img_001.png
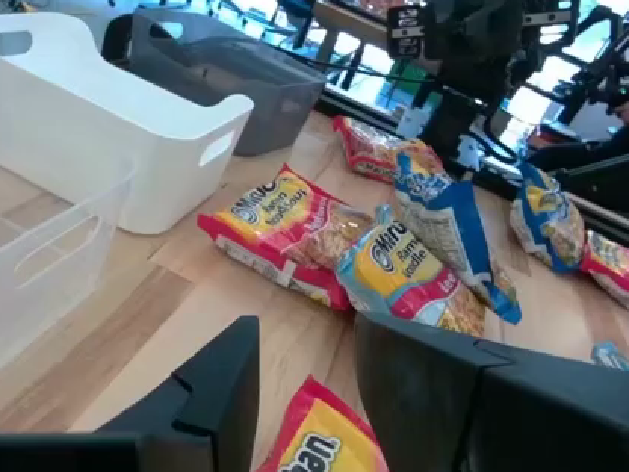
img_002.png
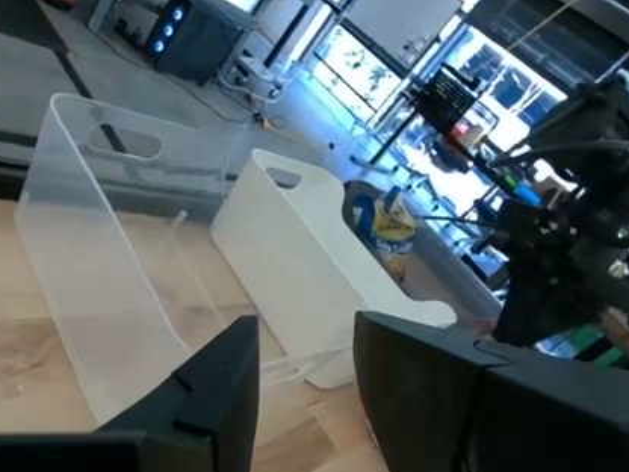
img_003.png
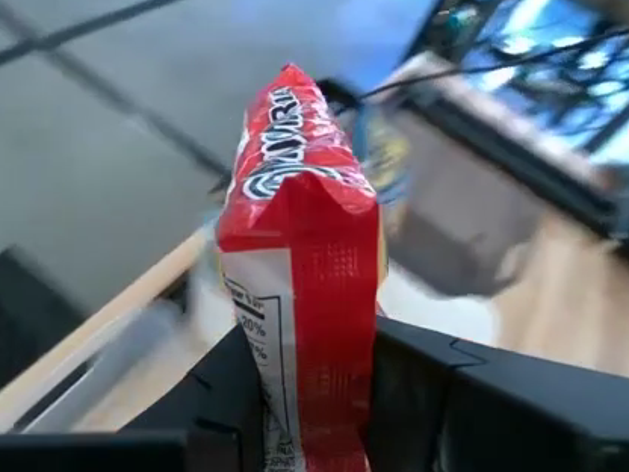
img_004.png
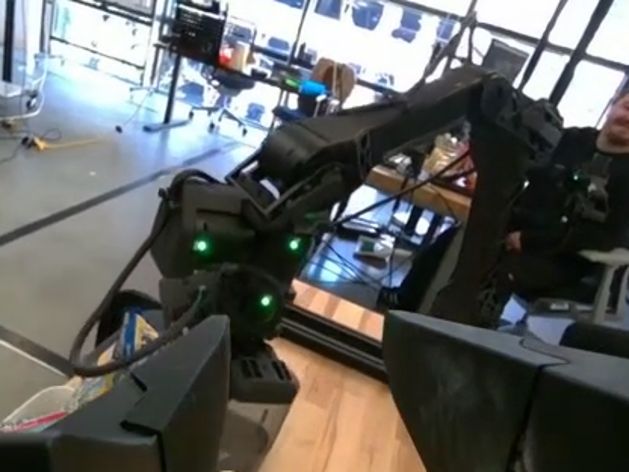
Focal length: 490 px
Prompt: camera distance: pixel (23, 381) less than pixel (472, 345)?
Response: nope

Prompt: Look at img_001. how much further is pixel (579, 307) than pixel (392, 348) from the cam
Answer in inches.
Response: 17.0

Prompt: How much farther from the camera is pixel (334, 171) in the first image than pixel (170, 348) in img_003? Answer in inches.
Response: 9.2

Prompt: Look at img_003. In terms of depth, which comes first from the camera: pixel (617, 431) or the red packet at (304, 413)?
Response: pixel (617, 431)

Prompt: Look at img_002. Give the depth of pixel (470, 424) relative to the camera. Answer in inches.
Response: 2.5

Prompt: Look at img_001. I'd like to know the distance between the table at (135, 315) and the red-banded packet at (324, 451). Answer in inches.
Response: 5.3

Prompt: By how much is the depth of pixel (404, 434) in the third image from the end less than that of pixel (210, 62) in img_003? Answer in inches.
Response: 77.3

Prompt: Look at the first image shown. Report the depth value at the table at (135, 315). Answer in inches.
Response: 10.7

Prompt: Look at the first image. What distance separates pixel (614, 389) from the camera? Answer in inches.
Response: 1.9

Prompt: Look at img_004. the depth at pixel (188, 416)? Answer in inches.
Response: 2.6

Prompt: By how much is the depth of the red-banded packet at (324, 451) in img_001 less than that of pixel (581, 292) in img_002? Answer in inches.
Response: 9.9

